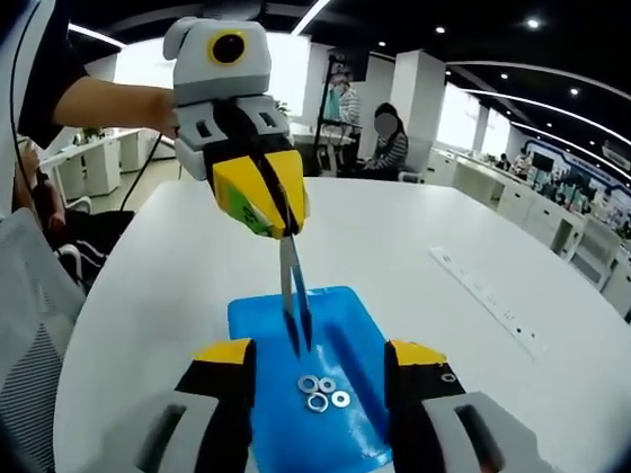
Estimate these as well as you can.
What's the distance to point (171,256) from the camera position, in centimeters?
31.9 cm.
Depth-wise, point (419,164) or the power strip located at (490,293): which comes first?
The power strip located at (490,293).
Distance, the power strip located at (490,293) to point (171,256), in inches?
20.8 in.
